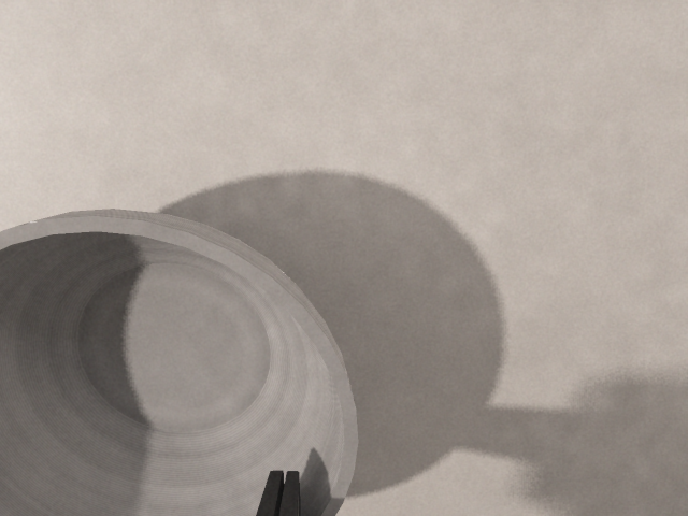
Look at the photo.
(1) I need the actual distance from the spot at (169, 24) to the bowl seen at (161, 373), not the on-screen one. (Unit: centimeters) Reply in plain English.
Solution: Going straight from the spot at (169, 24) to the bowl seen at (161, 373) covers 9.3 centimeters.
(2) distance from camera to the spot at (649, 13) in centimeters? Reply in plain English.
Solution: The distance from the camera to the spot at (649, 13) is 12.8 centimeters.
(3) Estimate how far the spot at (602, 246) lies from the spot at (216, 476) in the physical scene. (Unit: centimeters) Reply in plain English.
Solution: The estimated distance from the spot at (602, 246) to the spot at (216, 476) is 12.6 centimeters.
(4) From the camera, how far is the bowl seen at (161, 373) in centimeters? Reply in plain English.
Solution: Seen from the camera, the bowl seen at (161, 373) lies at a depth of 15.5 centimeters.
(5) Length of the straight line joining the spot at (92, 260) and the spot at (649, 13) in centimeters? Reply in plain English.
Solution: Measured point to point, the spot at (92, 260) and the spot at (649, 13) are 14.7 centimeters apart.
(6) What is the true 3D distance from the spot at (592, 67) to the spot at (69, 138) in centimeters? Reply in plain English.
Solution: Measured point to point, the spot at (592, 67) and the spot at (69, 138) are 13.0 centimeters apart.
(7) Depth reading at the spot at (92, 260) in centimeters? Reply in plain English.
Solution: The spot at (92, 260) lies at roughly 13.7 centimeters from the camera.
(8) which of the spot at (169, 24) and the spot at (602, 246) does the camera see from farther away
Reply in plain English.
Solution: Of the spot at (169, 24) and the spot at (602, 246), the more distant from the viewpoint is the spot at (602, 246).
